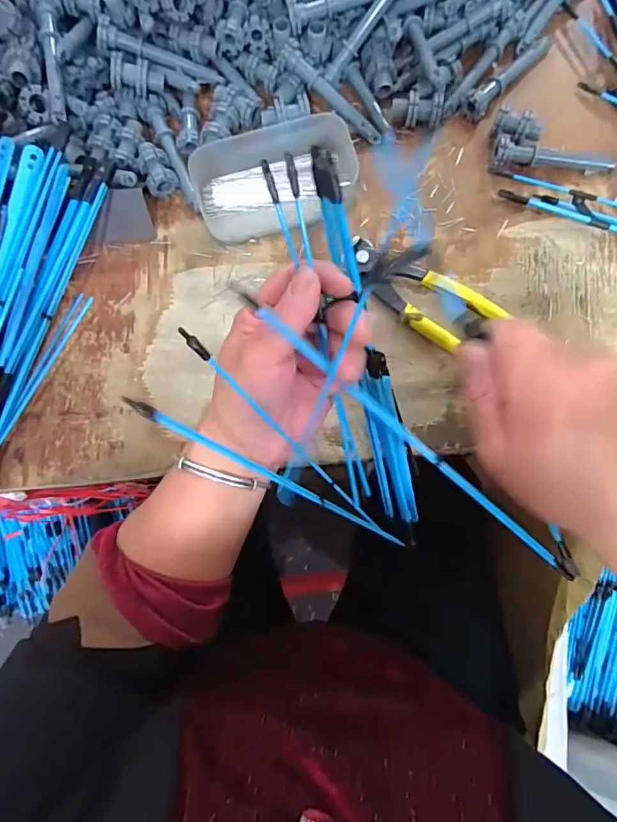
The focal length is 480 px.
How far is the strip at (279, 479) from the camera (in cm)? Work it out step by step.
Edge pixels: (122, 398), (401, 543)
True span ≈ 19.5 cm
Span in the image = √((401 - 122)² + (543 - 398)²) = 314 px
Depth = focal length × true span / span in the image = 480 × 19.5 / 314 = 29.8 cm
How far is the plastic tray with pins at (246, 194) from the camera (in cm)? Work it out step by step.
Edge pixels: (196, 201), (357, 155)
True span ≈ 12.7 cm
Span in the image = √((357 - 196)² + (201 - 155)²) = 167 px
Depth = focal length × true span / span in the image = 480 × 12.7 / 167 = 36.5 cm
